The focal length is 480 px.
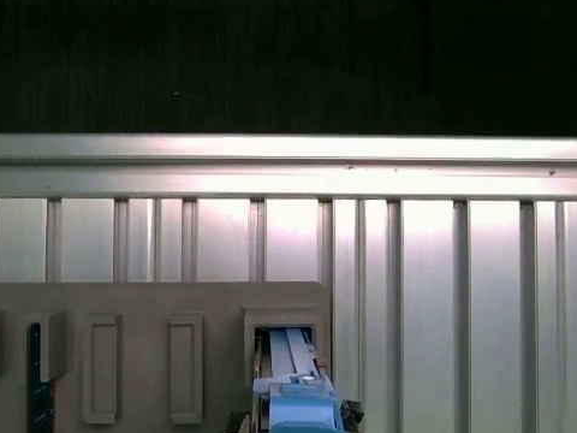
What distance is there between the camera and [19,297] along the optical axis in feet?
0.84

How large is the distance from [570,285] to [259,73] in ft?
2.97

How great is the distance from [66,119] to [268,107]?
458 mm

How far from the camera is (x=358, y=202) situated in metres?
0.28

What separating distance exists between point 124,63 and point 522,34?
914 mm

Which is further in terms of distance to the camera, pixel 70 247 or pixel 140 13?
pixel 140 13

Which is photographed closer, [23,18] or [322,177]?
[322,177]

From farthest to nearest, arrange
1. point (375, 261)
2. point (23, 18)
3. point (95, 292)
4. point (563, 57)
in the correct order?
point (563, 57), point (23, 18), point (375, 261), point (95, 292)

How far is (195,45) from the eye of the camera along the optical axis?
1.08 metres

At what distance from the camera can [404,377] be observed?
0.905 ft

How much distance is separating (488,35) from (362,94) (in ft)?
1.07

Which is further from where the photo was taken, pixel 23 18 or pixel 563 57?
pixel 563 57

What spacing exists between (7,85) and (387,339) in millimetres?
1108

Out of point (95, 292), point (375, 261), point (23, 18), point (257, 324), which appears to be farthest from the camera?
point (23, 18)

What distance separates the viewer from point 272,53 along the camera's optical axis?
1.09 meters

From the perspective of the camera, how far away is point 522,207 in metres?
0.29

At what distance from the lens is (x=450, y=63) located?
111.4cm

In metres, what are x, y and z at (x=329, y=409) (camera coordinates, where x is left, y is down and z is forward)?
(-0.012, 0.056, 0.137)

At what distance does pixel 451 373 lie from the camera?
0.28 m

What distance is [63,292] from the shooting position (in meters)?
0.26

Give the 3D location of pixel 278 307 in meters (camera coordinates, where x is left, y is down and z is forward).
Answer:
(0.006, 0.049, 0.257)

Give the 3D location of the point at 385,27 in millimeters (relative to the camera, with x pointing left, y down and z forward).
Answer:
(-219, -430, 1109)

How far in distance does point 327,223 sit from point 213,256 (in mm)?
69
